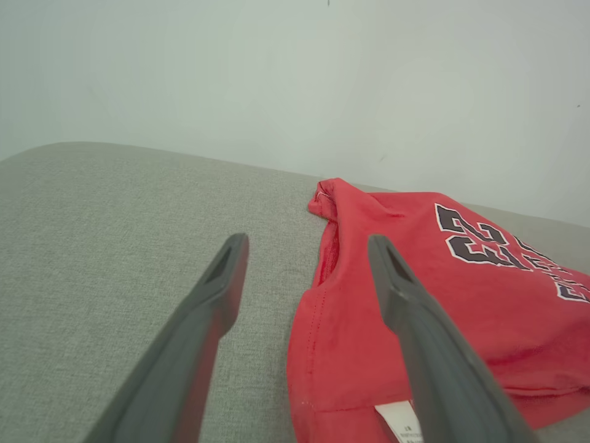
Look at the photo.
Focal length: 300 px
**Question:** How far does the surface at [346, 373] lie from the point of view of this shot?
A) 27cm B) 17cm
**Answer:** B

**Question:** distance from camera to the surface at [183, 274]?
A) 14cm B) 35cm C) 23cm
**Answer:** C

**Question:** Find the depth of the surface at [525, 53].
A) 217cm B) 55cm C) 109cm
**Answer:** B

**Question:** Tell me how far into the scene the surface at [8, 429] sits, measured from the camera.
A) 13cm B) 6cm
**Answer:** A

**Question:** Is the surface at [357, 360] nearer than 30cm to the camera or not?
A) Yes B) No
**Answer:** A

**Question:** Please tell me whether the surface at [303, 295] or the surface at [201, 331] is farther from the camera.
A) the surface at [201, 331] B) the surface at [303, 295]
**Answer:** B

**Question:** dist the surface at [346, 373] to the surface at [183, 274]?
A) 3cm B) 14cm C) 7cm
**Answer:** B

